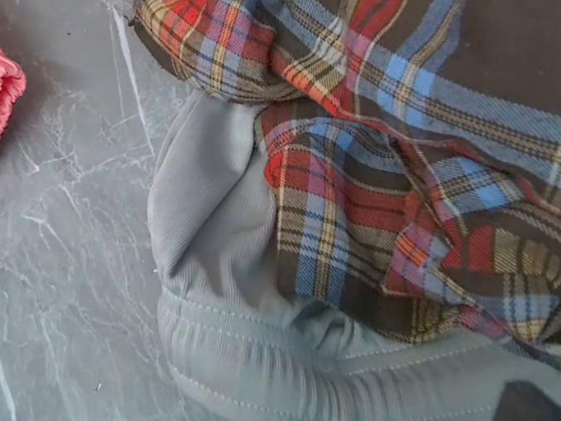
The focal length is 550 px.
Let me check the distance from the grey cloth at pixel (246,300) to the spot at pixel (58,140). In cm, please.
17.9 cm.

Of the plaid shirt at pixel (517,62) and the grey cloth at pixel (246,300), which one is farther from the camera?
The grey cloth.

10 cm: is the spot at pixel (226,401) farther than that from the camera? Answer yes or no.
Yes.

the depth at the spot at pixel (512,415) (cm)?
10.1 cm.

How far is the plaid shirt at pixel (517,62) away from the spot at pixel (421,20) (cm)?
4.0 cm.

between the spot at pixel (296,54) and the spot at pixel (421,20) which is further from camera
The spot at pixel (296,54).

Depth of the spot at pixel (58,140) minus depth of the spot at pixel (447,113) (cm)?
13.9 cm.

